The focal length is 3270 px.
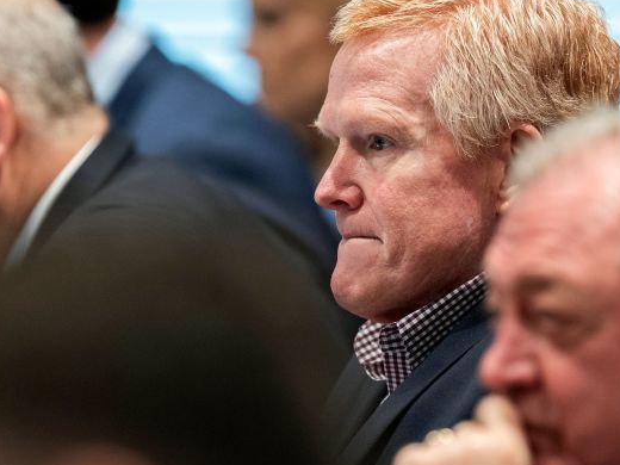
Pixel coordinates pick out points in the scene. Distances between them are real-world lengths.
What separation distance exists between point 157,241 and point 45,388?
254mm

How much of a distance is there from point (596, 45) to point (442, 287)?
0.42 metres

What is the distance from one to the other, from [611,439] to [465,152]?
1517mm

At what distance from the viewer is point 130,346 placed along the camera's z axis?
1.94 metres

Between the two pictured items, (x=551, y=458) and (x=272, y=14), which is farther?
(x=272, y=14)

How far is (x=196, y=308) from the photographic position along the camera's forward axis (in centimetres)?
202

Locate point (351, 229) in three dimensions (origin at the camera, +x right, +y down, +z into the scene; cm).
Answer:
(6, 0, 483)

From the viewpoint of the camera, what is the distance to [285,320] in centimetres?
225

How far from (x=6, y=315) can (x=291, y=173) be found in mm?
5721

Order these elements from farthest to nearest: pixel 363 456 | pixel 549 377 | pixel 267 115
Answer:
1. pixel 267 115
2. pixel 363 456
3. pixel 549 377

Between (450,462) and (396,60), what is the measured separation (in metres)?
1.42

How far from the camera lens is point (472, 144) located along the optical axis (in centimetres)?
467

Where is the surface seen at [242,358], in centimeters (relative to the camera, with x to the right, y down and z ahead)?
(-4, 8, 203)

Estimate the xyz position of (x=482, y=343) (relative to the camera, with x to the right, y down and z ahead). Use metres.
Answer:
(0.24, 0.16, 4.61)

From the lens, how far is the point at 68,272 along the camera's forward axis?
2.05m

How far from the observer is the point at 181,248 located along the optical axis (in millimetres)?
2141

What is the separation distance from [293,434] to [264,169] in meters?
5.56

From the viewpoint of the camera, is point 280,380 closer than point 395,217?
Yes

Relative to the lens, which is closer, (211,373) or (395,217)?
(211,373)

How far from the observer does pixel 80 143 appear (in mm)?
6160

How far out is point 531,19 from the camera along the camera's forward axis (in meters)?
4.64

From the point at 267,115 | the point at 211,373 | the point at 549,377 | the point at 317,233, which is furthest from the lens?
the point at 267,115

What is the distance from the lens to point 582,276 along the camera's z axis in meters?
3.17
